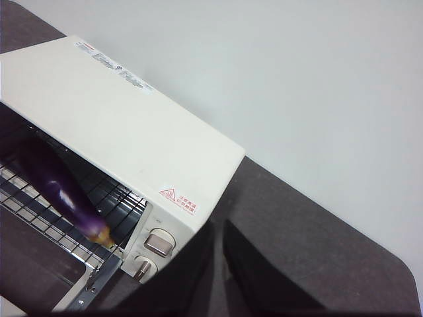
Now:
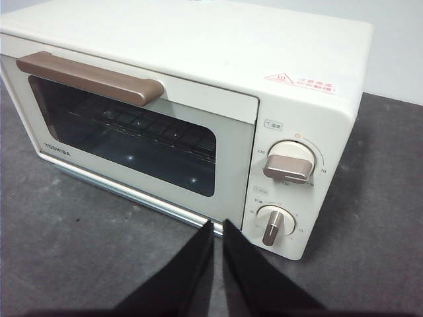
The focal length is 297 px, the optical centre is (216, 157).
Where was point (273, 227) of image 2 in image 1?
[141, 272]
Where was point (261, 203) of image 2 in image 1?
[139, 253]
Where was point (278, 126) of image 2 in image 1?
[159, 221]
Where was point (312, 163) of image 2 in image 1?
[173, 245]
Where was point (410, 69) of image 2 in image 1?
[280, 154]
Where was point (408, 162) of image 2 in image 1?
[254, 224]
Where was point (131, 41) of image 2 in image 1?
[80, 130]
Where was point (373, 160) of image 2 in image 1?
[233, 217]
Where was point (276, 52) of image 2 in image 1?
[175, 166]
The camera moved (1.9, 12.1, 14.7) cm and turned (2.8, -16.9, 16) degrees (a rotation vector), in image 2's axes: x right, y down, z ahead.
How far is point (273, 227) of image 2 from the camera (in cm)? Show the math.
Same point in image 1: (141, 272)
Lens distortion: small
With the camera's turn undone = (141, 272) rotated by (-2.8, 16.9, -16) degrees = (265, 291)
Parallax in y = 291 - 227 = 64 px
Pixels from centre = 291 - 157 = 134 px
Depth = (focal length · move down - pixels from centre · move ahead) / parallax = (297 · 12.1 - 134 · 14.7) / 64 = (3593.7 - 1969.8) / 64 = 1623.9 / 64 = 25.4 cm
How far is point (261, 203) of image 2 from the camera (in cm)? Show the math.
Same point in image 1: (139, 253)
Lens distortion: small
With the camera's turn undone = (139, 253) rotated by (-2.8, 16.9, -16) degrees = (258, 273)
Parallax in y = 273 - 203 = 70 px
Pixels from centre = 273 - 157 = 116 px
Depth = (focal length · move down - pixels from centre · move ahead) / parallax = (297 · 12.1 - 116 · 14.7) / 70 = (3593.7 - 1705.2) / 70 = 1888.5 / 70 = 27.0 cm
